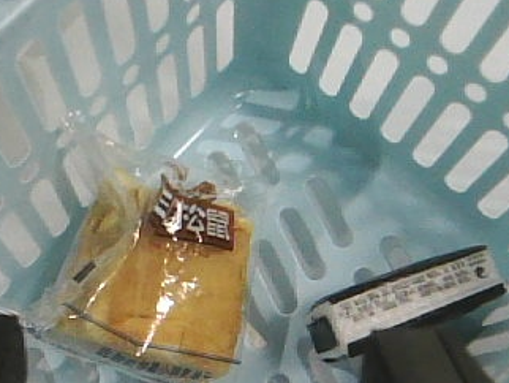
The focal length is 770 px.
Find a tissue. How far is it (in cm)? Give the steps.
Location: (408, 307)
Endpoints: (312, 337), (496, 265)
Apparent size = sqrt((496 - 312)^2 + (337 - 265)^2) = 198 px
Physical size ≈ 8.2 cm
Distance = focal length * physical size / apparent size = 770 * 8.2 / 198 = 31.9 cm
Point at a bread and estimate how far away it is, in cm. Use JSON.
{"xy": [158, 287], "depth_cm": 30.8}
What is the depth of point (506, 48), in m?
0.284
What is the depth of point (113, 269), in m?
0.295
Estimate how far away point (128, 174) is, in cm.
32.2
